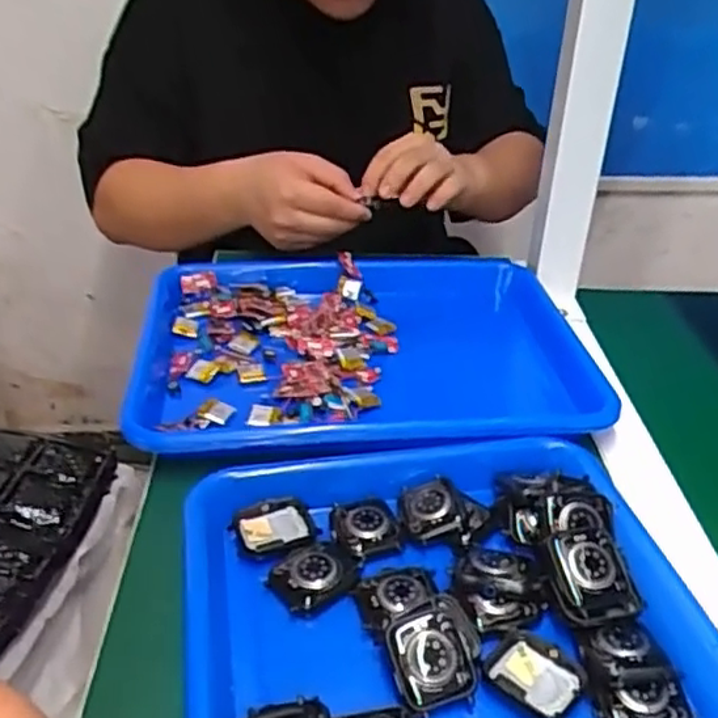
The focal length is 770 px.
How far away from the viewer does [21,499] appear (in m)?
0.605

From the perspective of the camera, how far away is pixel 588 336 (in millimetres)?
665

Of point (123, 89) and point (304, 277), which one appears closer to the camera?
point (304, 277)

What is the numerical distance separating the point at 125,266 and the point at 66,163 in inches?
7.51

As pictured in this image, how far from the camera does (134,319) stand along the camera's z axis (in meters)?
1.392

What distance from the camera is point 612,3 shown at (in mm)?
568

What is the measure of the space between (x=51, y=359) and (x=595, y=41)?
45.40 inches

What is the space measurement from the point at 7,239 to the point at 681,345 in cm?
110.5

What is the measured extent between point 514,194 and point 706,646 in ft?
1.877

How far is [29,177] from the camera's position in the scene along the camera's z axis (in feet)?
4.195

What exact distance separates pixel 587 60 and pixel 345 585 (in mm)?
446

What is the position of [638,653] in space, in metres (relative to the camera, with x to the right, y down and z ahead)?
(0.133, 0.140, 0.365)

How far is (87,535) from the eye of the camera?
60.0 cm

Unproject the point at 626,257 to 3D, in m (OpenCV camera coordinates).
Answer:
(0.455, -0.172, 1.303)

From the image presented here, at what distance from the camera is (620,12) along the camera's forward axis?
57.1cm

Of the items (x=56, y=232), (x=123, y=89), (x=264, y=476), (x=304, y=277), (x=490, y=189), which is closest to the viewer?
(x=264, y=476)

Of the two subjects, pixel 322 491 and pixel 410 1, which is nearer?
pixel 322 491

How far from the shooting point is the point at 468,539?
0.439 meters

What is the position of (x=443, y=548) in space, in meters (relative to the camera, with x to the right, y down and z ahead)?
(0.049, 0.109, 0.441)

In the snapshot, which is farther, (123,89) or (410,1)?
(123,89)

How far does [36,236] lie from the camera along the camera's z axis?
4.337ft

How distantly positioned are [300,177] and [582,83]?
0.260 meters

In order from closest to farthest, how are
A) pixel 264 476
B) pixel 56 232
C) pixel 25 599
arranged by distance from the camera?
pixel 264 476
pixel 25 599
pixel 56 232
